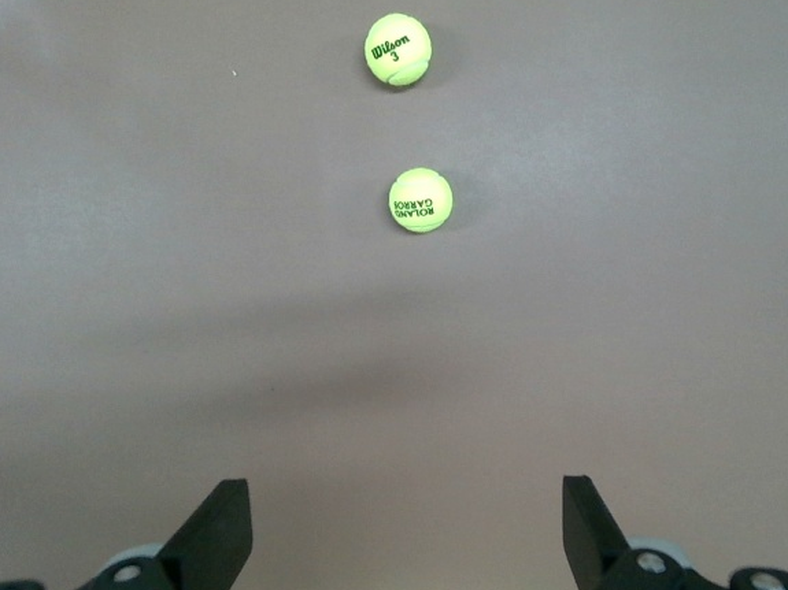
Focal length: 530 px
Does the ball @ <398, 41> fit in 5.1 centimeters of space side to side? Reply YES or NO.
NO

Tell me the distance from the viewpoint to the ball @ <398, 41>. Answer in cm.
approximately 52.1 centimeters

